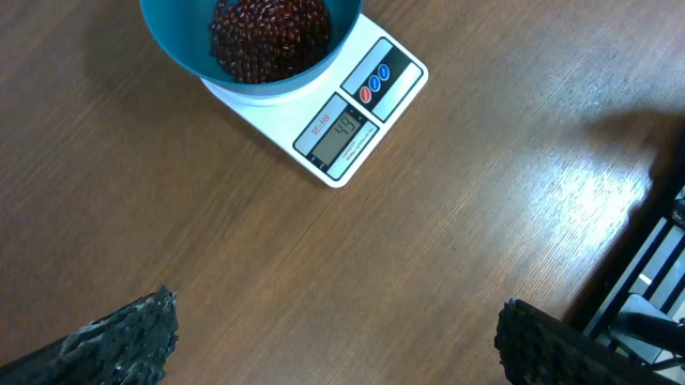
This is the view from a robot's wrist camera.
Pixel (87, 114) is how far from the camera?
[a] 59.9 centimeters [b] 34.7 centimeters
[b] 34.7 centimeters
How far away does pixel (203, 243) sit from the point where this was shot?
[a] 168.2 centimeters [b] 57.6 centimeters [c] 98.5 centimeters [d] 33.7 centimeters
[d] 33.7 centimeters
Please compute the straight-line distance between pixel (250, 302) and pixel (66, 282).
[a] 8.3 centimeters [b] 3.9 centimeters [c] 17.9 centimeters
[c] 17.9 centimeters
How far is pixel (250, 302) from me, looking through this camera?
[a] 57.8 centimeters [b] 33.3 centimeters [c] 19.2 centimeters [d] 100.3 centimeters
[b] 33.3 centimeters
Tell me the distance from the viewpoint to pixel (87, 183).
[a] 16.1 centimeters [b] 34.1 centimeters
[b] 34.1 centimeters
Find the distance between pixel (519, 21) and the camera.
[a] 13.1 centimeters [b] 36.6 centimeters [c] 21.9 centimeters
[b] 36.6 centimeters
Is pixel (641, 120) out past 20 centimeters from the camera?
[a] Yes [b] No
[a] Yes
